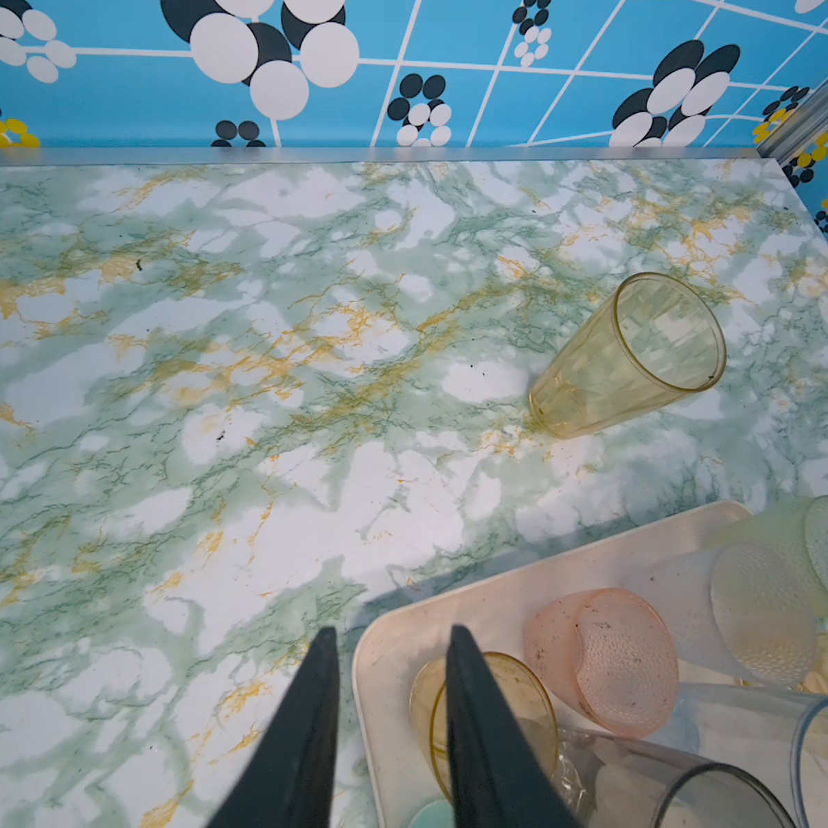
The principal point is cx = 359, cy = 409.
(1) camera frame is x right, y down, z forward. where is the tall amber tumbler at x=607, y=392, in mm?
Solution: 148, 6, 319
